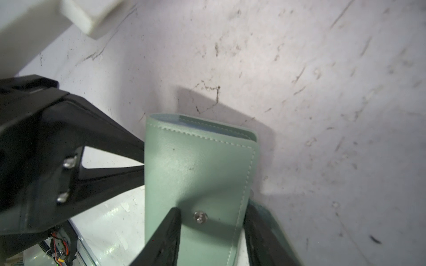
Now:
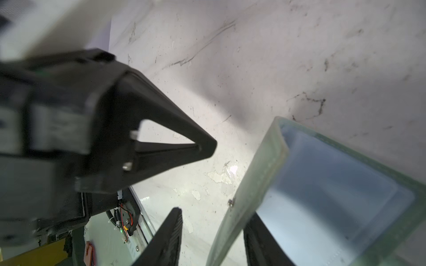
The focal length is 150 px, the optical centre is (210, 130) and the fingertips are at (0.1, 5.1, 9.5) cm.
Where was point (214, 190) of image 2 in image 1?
[140, 200]
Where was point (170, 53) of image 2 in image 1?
[81, 46]
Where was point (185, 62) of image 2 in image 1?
[96, 56]
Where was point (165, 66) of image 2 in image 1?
[78, 62]
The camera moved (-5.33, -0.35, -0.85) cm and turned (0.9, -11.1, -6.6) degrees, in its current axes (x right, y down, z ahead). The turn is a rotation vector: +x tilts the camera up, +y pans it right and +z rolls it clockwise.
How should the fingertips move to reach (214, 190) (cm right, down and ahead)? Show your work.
Same point in image 1: (140, 200)
Lens distortion: small
Corrected for the turn = (140, 200) rotated by (-0.9, 11.1, 6.6) degrees = (165, 191)
Shift in x = 165 − 214 = -49 px
Pixels from centre = 165 − 210 = -45 px
Depth = (focal length × move right − pixels from centre × move ahead) / shift = (150 × (-5.33) − (-45) × (-0.85)) / (-49) = (-799.5 − 38.25) / (-49) = -837.75 / (-49) = 17.1 cm
Right of the camera ≈ 0.5 cm
Down from the camera ≈ 6.5 cm
From the fingertips = (right, down, depth) − fingertips = (0.5, 6.5, 17.1) − (0.1, 5.1, 9.5) = (0.4, 1.4, 7.6) cm
Between the fingers? no
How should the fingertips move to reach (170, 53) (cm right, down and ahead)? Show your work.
Same point in image 1: (81, 46)
Lens distortion: small
Corrected for the turn = (81, 46) rotated by (-0.9, 11.1, 6.6) degrees = (134, 48)
Shift in x = 134 − 170 = -36 px
Pixels from centre = 134 − 210 = -76 px
Depth = (focal length × move right − pixels from centre × move ahead) / shift = (150 × (-5.33) − (-76) × (-0.85)) / (-36) = (-799.5 − 64.6) / (-36) = -864.1 / (-36) = 24.0 cm
Right of the camera ≈ -6.3 cm
Down from the camera ≈ -11.5 cm
From the fingertips = (right, down, depth) − fingertips = (-6.3, -11.5, 24.0) − (0.1, 5.1, 9.5) = (-6.4, -16.6, 14.5) cm
Between the fingers? no
